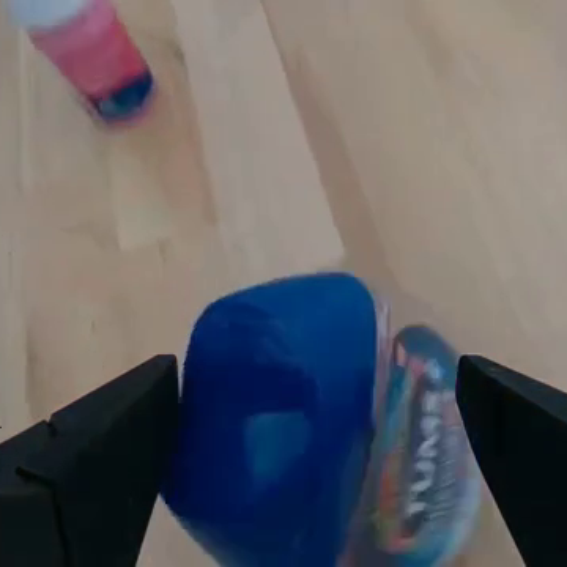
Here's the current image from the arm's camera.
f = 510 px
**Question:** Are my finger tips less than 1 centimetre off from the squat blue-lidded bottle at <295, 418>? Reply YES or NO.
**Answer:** NO

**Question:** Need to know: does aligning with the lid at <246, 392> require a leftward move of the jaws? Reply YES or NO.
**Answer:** YES

